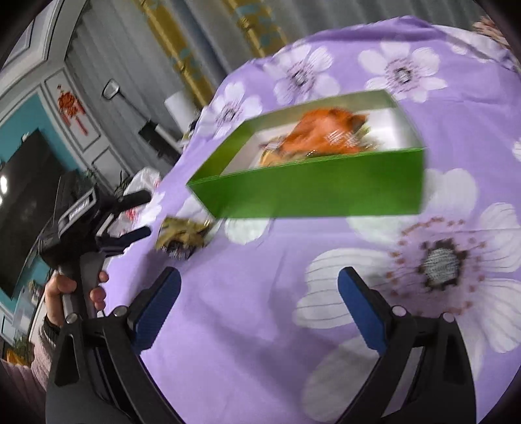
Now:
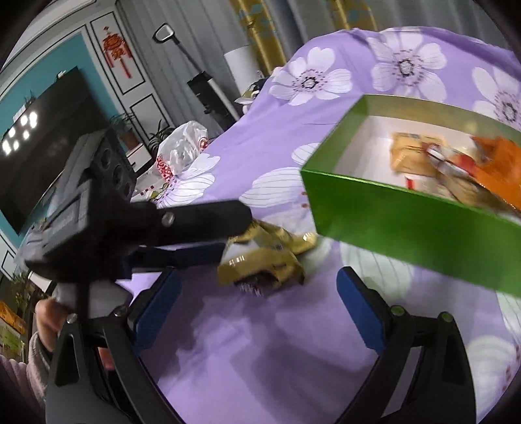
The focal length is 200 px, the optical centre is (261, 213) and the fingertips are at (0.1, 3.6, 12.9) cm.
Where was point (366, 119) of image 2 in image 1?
[251, 136]
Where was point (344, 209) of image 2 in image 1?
[227, 197]
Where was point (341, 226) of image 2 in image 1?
[228, 209]
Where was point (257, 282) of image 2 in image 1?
[177, 249]
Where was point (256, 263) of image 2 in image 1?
[170, 235]
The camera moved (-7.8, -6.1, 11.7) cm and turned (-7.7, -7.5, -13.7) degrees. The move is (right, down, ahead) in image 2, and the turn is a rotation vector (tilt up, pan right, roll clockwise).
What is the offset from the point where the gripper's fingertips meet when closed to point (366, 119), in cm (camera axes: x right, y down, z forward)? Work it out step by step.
In image 1: (251, 136)
Lens distortion: too large to triangulate
Depth by eye ≈ 23.0 cm
Right of the camera ≈ 14.7 cm
Down from the camera ≈ -13.2 cm
Offset = (right, down, depth) - fingertips = (14.7, -13.2, 23.0) - (0.1, 3.6, 12.9) = (14.6, -16.8, 10.1) cm
Would the fingertips close on that exact spot? no
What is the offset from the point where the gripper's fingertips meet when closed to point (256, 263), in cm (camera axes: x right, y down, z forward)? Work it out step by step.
In image 1: (170, 235)
Lens distortion: small
Without the rotation = (170, 235) rotated by (7.7, 7.5, 13.7) degrees = (200, 190)
Shift in y = 190 - 263 = -73 px
Pixels from centre = 190 - 213 = -23 px
Depth = (focal length · move down - pixels from centre · move ahead) / shift = (200 · (-6.1) - (-23) · 11.7) / (-73) = (-1220 - (-269.1)) / (-73) = -950.9 / (-73) = 13.0 cm
Right of the camera = (x - centre x) · depth / focal length = (256 - 261) · 13.0 / 200 = -0.3 cm
Down from the camera = (y - centre y) · depth / focal length = (263 - 213) · 13.0 / 200 = 3.2 cm
Offset = (right, down, depth) - fingertips = (-0.3, 3.2, 13.0) - (0.1, 3.6, 12.9) = (-0.4, -0.4, 0.1) cm
Would the fingertips close on that exact spot? yes
